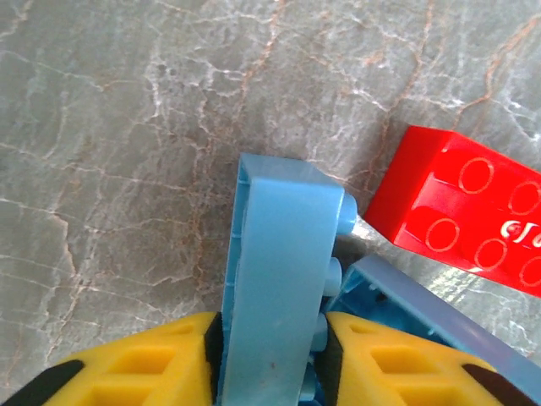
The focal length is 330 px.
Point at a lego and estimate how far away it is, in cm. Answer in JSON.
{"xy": [453, 202], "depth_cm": 8.6}
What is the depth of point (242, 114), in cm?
8.9
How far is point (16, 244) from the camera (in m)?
0.09
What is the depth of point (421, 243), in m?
0.09
